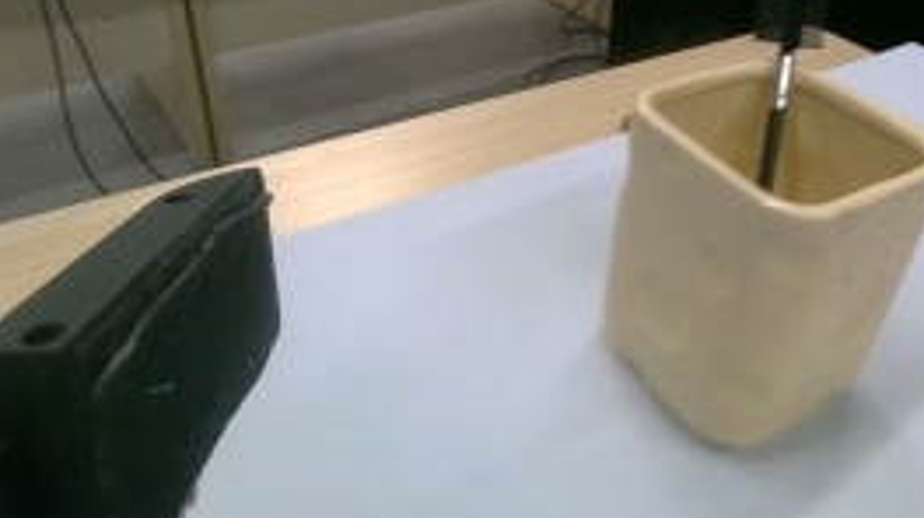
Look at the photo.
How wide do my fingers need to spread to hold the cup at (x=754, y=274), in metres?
About 0.098 m.
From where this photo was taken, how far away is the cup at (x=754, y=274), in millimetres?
About 220 mm.
